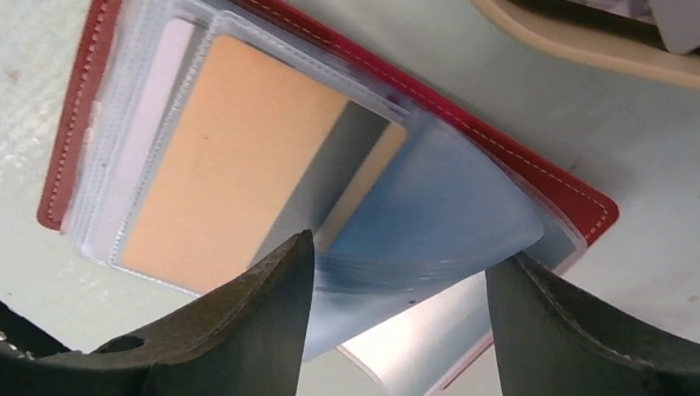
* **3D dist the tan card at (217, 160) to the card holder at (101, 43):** 1.7 in
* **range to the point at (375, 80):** 5.5 in
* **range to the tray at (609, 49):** 3.7 in
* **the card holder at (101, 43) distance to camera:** 5.5 in
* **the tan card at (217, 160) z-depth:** 5.7 in
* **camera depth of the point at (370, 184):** 5.8 in
